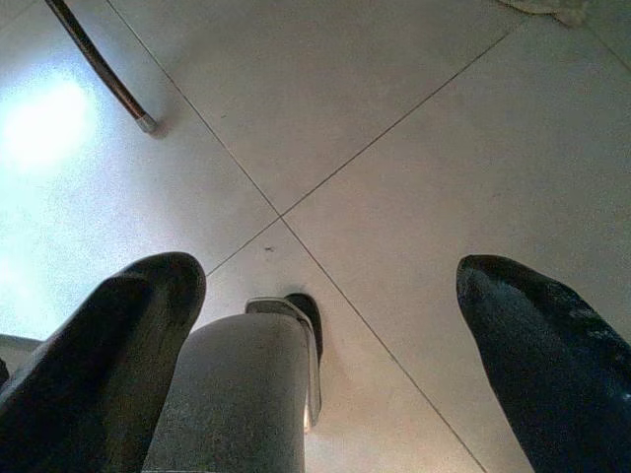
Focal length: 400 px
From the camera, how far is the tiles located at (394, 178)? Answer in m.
0.622 m from the camera.
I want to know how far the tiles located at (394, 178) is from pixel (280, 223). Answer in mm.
About 191 mm.
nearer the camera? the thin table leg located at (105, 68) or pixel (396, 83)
Going with the thin table leg located at (105, 68).
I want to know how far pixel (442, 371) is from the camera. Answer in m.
0.601 m, roughly.
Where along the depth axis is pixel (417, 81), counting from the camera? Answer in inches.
24.9 in.
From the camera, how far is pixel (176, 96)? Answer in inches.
The camera is 25.4 in from pixel (176, 96).
